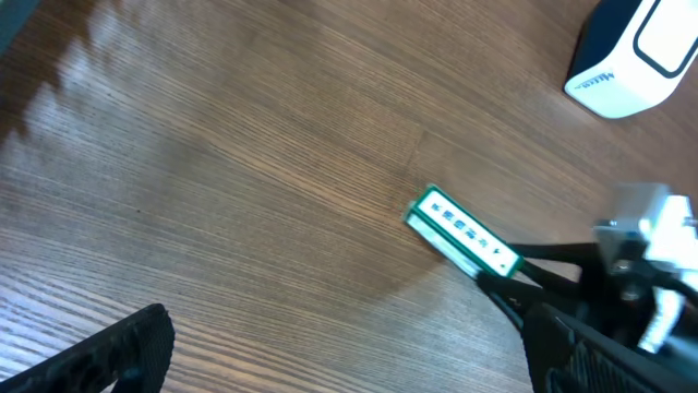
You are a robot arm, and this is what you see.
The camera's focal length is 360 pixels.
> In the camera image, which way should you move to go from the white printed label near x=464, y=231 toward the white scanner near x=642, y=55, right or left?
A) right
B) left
A)
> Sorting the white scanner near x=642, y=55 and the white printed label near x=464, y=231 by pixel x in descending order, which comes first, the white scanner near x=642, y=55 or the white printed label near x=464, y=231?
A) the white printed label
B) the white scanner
B)
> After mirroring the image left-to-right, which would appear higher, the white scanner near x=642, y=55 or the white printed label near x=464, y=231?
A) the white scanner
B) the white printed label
A)
